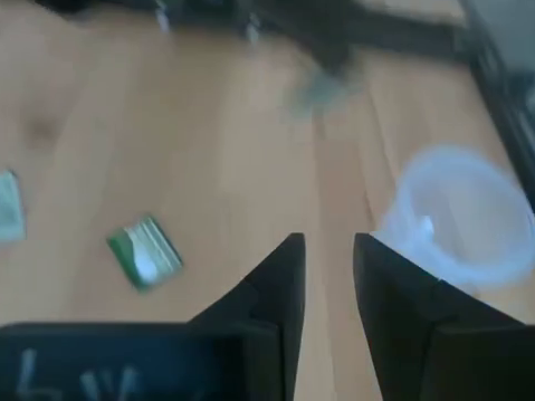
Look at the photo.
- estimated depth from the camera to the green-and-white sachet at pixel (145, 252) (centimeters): 28
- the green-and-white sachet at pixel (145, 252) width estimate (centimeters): 4
